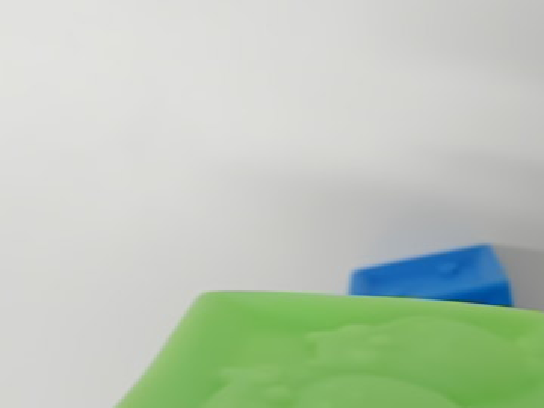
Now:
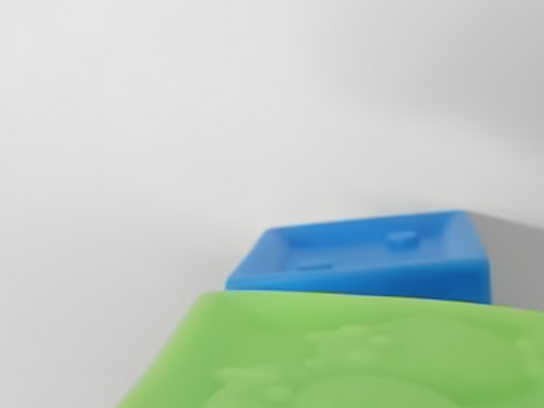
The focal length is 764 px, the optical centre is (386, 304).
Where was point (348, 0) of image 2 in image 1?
[396, 115]
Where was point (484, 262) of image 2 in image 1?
[505, 282]
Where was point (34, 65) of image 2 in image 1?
[190, 180]
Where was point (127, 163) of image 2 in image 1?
[256, 238]
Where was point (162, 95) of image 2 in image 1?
[276, 190]
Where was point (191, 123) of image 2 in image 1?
[297, 206]
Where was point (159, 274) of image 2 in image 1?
hidden
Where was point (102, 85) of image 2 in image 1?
[236, 188]
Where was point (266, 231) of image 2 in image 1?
[354, 274]
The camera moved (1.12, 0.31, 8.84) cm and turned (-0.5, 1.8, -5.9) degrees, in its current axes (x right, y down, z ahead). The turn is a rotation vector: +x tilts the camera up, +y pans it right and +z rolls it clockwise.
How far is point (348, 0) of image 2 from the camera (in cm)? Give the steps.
In image 1: (396, 115)
Lens distortion: small
Without the rotation = (396, 115) rotated by (0.5, -1.8, 5.9) degrees = (392, 109)
Parallax in y = 109 - 0 = 109 px
Pixels from centre = 109 - 304 = -195 px
Depth = (focal length · move down - pixels from centre · move ahead) / parallax = (764 · 0.31 - (-195) · 8.84) / 109 = (236.84 - (-1723.8)) / 109 = 1960.64 / 109 = 18.0 cm
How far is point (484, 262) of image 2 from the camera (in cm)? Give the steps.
In image 1: (505, 282)
Lens distortion: small
Without the rotation = (505, 282) rotated by (0.5, -1.8, 5.9) degrees = (483, 287)
Parallax in y = 287 - 262 = 25 px
Pixels from centre = 287 - 304 = -17 px
Depth = (focal length · move down - pixels from centre · move ahead) / parallax = (764 · 0.31 - (-17) · 8.84) / 25 = (236.84 - (-150.28)) / 25 = 387.12 / 25 = 15.5 cm
